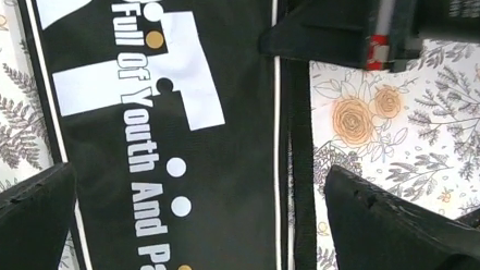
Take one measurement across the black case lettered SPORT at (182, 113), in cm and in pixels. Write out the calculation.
Actual span ≈ 15.6 cm
Edges: (48, 117), (282, 111)
Span in the image = √((282 − 48)² + (117 − 111)²) = 234 px
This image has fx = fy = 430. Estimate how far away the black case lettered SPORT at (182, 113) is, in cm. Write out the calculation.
Depth = focal length × actual span ÷ span in the image = 430 × 15.6 ÷ 234 = 28.7 cm
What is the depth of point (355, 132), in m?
0.349
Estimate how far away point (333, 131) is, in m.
0.343
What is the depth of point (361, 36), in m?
0.262
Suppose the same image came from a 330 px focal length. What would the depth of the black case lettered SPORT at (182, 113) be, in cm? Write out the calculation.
Depth = focal length × actual span ÷ span in the image = 330 × 15.6 ÷ 234 = 22.0 cm
